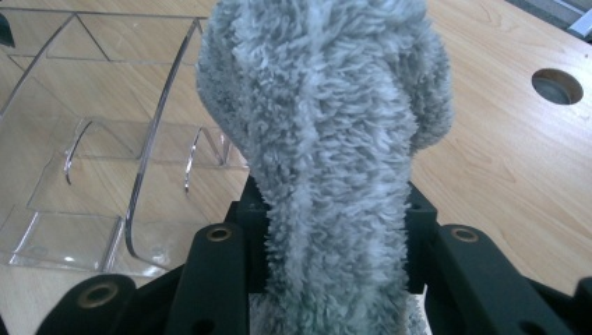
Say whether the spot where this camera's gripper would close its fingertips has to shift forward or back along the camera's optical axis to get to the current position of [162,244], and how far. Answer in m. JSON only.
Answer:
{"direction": "forward", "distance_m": 0.136}

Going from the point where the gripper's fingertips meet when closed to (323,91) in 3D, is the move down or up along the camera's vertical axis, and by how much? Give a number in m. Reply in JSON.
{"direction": "up", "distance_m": 0.023}

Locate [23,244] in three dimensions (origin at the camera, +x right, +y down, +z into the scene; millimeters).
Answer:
(-225, 65, 249)

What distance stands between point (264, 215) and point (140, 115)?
28.2cm

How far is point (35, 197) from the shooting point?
0.268 meters

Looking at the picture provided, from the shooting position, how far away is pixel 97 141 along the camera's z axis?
29.2 centimetres

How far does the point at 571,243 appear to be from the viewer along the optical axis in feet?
0.810

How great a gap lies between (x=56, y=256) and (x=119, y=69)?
0.201m

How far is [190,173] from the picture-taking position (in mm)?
276

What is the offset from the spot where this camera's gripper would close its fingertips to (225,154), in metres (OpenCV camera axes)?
(-0.074, -0.019, 0.173)

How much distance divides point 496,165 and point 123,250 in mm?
335

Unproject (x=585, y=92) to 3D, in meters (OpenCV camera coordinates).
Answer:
(0.303, -0.077, 0.315)

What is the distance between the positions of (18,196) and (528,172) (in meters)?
0.460

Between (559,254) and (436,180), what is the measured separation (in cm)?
10.8

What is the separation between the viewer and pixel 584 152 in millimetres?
284

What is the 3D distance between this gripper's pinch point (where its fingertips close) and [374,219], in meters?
0.044

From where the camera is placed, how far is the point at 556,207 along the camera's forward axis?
0.854 ft

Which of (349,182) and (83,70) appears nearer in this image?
(349,182)

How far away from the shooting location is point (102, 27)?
1.189ft

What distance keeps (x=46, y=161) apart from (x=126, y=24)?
7.41 inches

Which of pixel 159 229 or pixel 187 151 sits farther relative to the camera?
pixel 187 151

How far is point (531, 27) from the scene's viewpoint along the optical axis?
0.357 metres

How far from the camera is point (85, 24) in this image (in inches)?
14.38

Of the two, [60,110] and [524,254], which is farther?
[60,110]

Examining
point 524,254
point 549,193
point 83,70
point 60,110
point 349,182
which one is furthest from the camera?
point 83,70

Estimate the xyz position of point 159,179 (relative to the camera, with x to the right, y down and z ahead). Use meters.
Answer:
(-0.123, 0.011, 0.274)

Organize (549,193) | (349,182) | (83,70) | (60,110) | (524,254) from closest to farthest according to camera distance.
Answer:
(349,182), (524,254), (549,193), (60,110), (83,70)
